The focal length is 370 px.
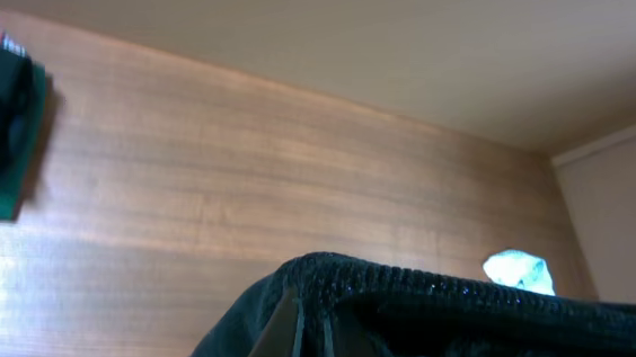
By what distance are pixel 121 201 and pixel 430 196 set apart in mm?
611

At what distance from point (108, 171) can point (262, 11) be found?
1.188 feet

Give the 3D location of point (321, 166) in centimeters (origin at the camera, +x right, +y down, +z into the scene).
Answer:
(0.8, -2.5, 73.7)

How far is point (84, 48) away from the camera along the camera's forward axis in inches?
25.14

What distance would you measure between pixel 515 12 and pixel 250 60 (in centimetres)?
48.5

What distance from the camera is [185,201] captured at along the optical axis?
597 mm

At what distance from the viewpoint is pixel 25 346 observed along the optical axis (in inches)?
17.47

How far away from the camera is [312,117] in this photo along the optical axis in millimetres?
780

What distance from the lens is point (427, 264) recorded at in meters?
0.737

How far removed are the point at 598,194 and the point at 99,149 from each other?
114.6 centimetres

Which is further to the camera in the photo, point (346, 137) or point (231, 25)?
point (346, 137)

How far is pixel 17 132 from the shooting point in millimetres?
492

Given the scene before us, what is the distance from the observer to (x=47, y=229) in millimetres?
504

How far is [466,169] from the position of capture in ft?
2.970

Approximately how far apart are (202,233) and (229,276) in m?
0.081

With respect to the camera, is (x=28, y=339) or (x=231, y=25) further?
(x=231, y=25)

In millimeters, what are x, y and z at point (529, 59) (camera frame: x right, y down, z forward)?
(417, -236, 714)

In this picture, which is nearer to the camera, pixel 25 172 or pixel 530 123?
pixel 25 172

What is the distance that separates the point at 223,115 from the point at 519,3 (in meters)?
0.550

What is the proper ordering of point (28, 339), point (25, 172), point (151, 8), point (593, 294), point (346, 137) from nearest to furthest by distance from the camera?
point (28, 339) < point (25, 172) < point (151, 8) < point (346, 137) < point (593, 294)

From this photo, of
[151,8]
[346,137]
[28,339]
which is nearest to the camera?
[28,339]

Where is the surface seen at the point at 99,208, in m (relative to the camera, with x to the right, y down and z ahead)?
(-0.325, 0.045, 0.541)

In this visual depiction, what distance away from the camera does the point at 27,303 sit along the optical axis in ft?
1.514
